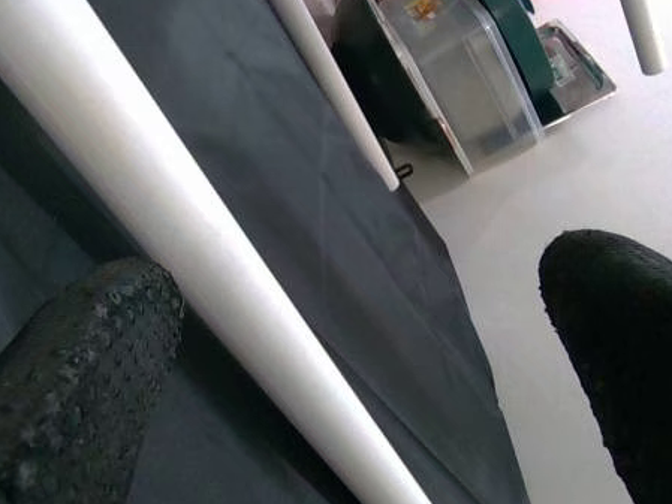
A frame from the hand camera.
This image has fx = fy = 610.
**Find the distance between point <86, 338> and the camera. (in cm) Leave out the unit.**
7.0

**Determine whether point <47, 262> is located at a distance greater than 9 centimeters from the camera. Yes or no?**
yes

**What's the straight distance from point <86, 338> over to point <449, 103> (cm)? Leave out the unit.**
98.2

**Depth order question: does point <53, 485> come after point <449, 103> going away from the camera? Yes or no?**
no

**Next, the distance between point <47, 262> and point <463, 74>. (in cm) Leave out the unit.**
88.3

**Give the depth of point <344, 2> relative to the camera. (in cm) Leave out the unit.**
101.1

